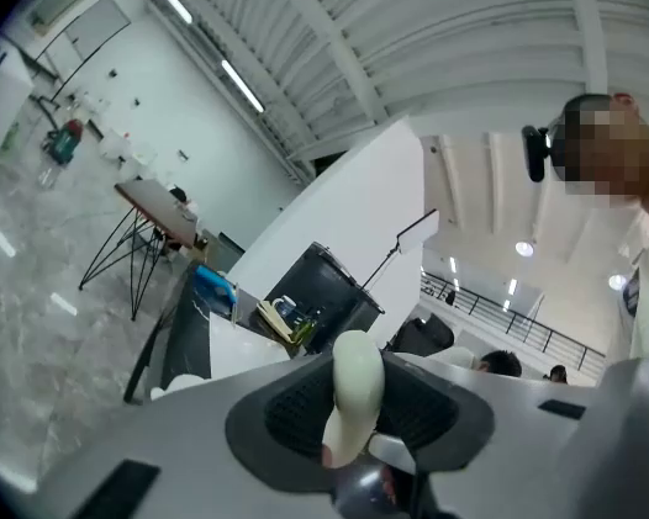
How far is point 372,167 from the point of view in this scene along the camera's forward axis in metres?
1.402

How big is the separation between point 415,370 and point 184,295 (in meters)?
0.564

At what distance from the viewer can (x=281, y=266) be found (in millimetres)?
1298

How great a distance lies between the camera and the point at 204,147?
3210mm

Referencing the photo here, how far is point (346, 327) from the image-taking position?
2.047 meters

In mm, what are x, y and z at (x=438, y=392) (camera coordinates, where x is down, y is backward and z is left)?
(53, -55, -44)

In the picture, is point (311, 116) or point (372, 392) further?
point (311, 116)

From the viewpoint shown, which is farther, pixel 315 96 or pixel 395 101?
pixel 315 96

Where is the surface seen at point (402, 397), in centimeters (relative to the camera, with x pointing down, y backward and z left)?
(6.9, -7.4, -3.7)

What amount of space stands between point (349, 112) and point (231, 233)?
353.3cm

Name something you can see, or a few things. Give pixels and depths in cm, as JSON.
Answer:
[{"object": "soap", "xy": [357, 387], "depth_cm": 8.4}]

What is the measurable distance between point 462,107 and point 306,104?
7.818 feet

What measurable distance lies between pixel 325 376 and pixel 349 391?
1.5 cm

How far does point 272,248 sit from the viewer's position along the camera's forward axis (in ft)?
4.027

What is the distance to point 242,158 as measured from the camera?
148.26 inches

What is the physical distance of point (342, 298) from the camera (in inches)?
68.65

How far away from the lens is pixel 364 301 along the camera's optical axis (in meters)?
2.109

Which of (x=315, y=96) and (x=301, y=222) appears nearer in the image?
(x=301, y=222)
